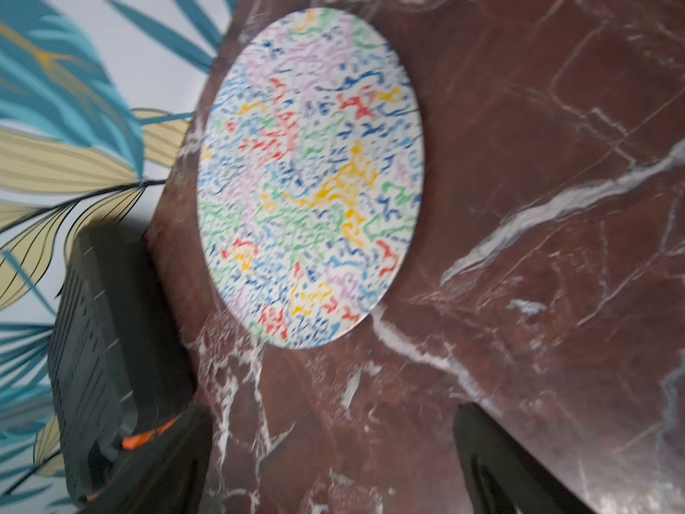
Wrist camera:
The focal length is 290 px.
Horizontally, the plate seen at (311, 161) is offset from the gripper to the left.
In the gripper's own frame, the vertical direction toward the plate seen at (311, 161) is up.
